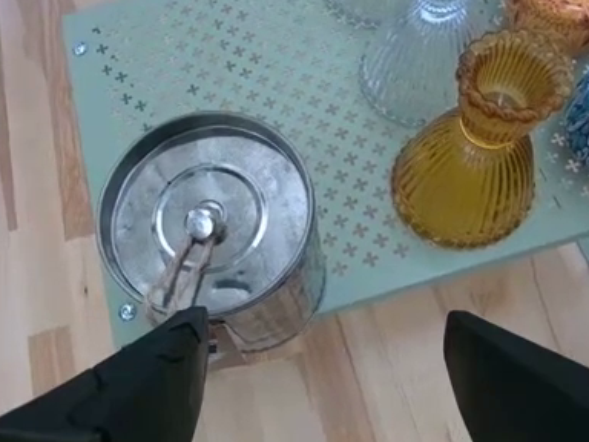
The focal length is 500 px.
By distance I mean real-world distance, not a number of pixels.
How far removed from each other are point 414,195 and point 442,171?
2.2 cm

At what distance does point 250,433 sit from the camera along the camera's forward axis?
0.361 metres

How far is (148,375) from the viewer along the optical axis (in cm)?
7.1

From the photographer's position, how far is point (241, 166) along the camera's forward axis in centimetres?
17.0

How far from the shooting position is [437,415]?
35.3 cm

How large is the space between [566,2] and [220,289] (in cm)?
20.7

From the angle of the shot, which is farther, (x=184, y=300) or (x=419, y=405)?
(x=419, y=405)

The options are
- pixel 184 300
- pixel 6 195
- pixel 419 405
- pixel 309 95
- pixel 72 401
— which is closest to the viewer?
pixel 72 401

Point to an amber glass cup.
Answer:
(476, 157)

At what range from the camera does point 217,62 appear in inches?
11.45

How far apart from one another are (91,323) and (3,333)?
7.7cm

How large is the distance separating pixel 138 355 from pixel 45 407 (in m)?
0.019

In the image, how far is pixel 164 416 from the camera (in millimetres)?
76

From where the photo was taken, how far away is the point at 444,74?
248mm

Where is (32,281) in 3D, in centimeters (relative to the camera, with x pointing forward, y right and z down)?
(41.7, -22.4, 5.2)

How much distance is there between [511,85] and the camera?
17.5cm

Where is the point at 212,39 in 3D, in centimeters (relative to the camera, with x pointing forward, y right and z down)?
(29.7, -4.9, -10.7)

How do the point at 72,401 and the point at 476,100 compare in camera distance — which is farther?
the point at 476,100
